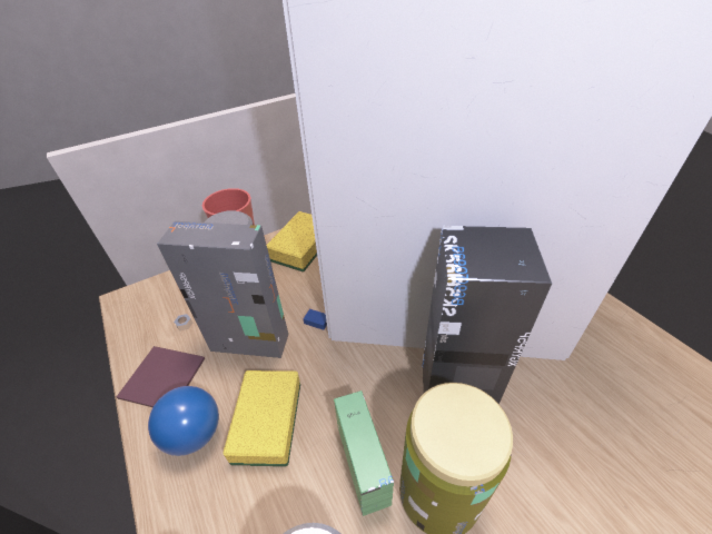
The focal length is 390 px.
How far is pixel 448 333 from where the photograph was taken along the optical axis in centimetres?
33.0

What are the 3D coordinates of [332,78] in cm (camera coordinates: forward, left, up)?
(28.5, 1.7, 13.7)

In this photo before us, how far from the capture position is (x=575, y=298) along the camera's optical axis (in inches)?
15.85

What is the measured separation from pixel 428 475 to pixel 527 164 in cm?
24.5

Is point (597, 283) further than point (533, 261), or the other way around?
point (597, 283)

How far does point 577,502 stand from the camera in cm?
36.4

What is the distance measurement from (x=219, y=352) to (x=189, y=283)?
0.126m

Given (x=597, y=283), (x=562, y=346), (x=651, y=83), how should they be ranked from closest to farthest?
(x=651, y=83), (x=597, y=283), (x=562, y=346)

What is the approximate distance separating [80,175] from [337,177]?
63.3 cm

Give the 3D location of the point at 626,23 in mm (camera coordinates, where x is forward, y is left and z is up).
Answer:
(241, -166, 149)

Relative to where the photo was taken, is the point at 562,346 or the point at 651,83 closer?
the point at 651,83

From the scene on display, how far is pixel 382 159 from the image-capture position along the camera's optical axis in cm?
32.4

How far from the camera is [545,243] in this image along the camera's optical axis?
1.181 feet

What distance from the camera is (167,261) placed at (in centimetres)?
39.5

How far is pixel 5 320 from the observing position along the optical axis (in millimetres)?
1637

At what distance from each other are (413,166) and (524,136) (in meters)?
0.086

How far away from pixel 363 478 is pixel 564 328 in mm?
274

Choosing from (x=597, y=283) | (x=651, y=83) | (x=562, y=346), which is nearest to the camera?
(x=651, y=83)

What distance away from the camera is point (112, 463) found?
3.936 ft

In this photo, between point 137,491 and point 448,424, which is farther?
point 137,491

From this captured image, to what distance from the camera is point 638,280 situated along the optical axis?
167.4cm

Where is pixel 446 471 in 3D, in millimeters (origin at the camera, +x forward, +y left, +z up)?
(255, -59, -133)

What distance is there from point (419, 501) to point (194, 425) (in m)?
0.219
